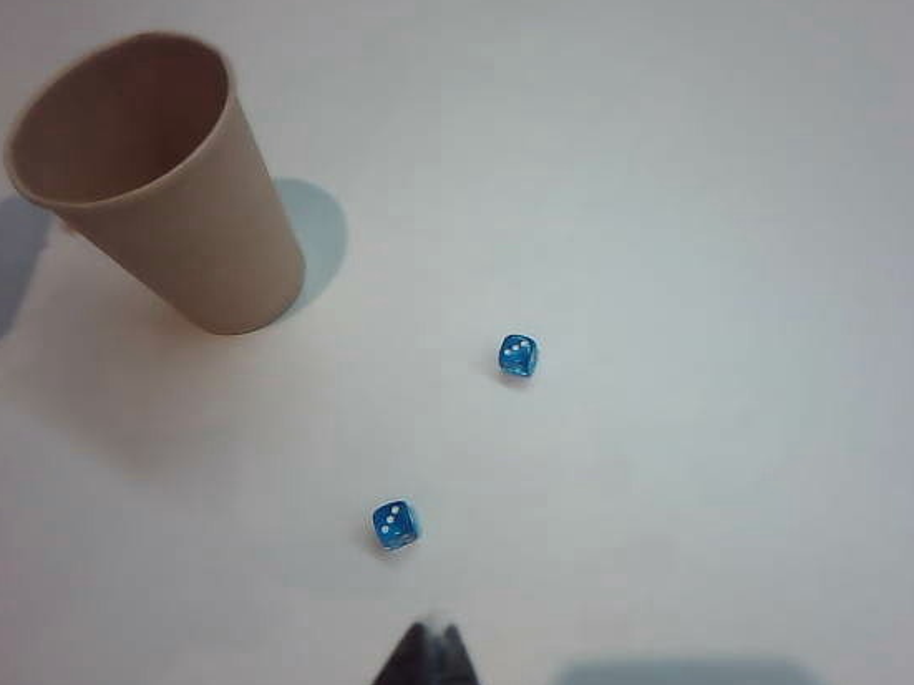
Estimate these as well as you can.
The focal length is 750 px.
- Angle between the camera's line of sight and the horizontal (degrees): 59
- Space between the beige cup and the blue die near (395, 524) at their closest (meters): 0.093
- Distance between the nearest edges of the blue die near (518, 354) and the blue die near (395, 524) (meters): 0.060
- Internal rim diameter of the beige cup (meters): 0.070
